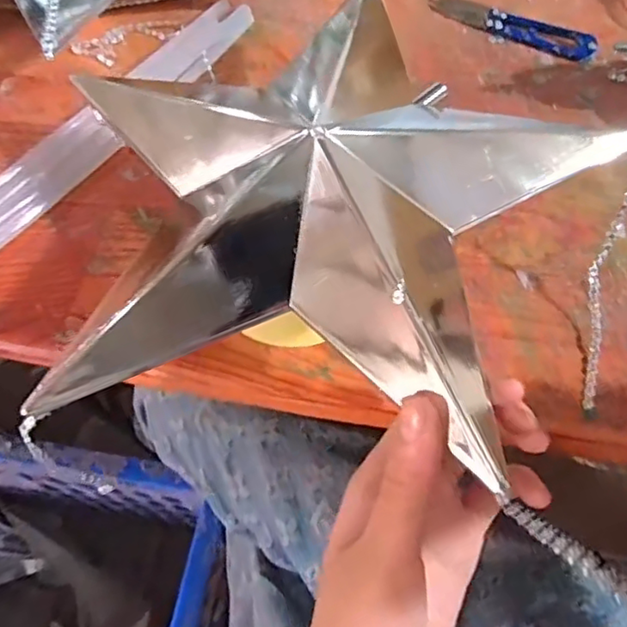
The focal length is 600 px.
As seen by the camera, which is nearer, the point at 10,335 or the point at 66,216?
the point at 10,335

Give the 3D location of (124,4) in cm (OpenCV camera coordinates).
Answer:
(-12.7, -21.4, 40.2)

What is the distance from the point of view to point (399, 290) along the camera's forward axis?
20.9 cm

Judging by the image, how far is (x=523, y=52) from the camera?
1.279 ft

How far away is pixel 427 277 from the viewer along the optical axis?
0.716 feet

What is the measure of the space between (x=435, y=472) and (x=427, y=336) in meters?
0.04

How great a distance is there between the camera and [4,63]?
38.7 cm

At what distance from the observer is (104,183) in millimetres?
343

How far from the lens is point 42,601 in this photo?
1040mm

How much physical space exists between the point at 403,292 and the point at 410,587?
0.09 meters

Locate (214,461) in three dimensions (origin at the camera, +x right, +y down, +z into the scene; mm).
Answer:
(-56, 85, 386)

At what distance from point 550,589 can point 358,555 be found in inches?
8.42

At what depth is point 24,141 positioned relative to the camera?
0.36m

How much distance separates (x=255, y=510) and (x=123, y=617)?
1.913 ft

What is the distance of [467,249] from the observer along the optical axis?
0.32 metres

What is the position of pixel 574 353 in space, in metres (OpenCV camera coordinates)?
(0.132, 0.018, 0.294)

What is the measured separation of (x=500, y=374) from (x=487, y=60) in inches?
9.00

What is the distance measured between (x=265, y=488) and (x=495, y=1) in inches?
14.89

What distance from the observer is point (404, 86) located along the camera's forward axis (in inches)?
14.73
